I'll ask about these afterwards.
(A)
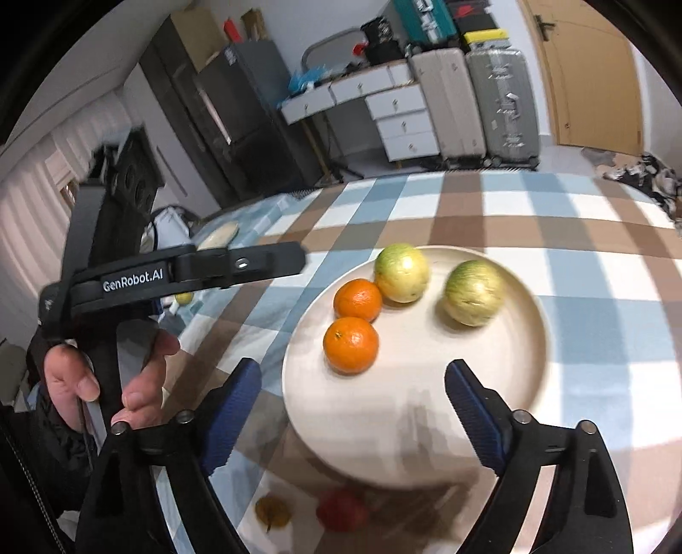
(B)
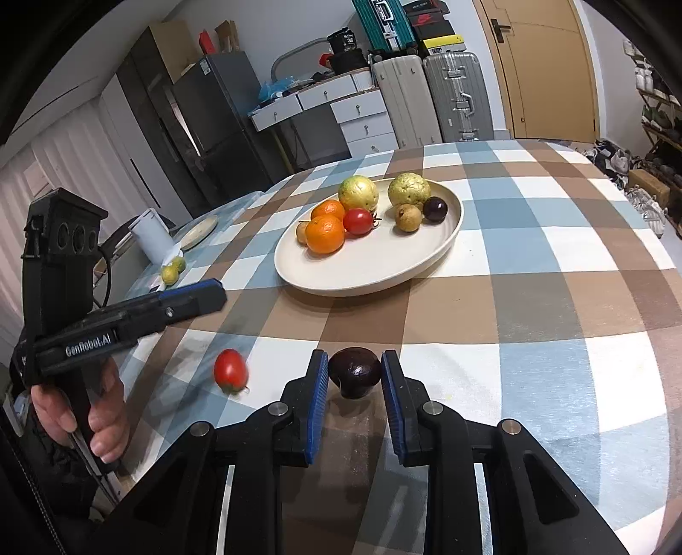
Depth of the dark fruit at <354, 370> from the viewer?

Looks like 11.4 centimetres.

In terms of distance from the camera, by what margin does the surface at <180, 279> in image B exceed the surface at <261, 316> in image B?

That's about 40.4 centimetres.

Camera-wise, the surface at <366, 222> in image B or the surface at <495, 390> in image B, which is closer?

It looks like the surface at <495, 390> in image B is nearer.

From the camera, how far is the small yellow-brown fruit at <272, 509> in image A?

Looks like 12.5 centimetres.

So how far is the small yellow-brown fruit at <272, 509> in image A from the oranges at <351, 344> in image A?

Around 13.4 centimetres.

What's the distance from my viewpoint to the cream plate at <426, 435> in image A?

Its depth is about 14.6 centimetres.

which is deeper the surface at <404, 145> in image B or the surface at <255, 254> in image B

I think the surface at <404, 145> in image B.

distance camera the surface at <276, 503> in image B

Roughly 4.4 centimetres from the viewpoint.

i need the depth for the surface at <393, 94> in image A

The camera is 121.2 centimetres from the surface at <393, 94> in image A.

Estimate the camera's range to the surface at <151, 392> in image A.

Depth: 11.9 centimetres.

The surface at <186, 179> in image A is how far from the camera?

Around 250.0 centimetres.

